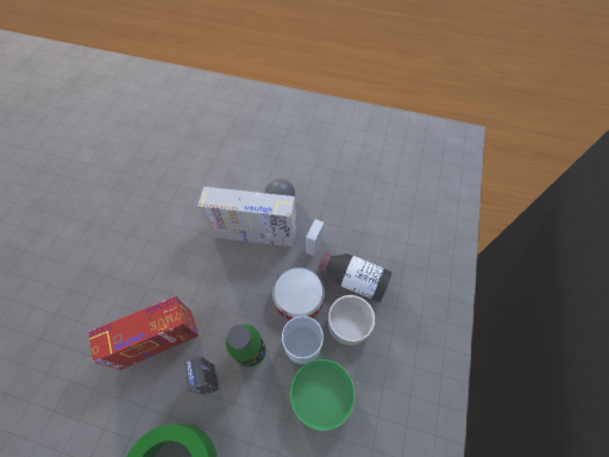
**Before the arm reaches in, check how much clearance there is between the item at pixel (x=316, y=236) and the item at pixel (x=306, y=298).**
About 37 mm

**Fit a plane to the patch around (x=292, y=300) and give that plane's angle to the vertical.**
About 90 deg

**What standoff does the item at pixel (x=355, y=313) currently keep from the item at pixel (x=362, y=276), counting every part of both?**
About 10 mm

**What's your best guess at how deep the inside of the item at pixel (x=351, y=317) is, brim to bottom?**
About 35 mm

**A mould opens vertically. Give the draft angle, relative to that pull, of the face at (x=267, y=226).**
About 0 deg

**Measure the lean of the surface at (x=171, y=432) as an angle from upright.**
About 90 deg

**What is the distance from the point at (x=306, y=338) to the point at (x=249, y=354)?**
About 118 mm

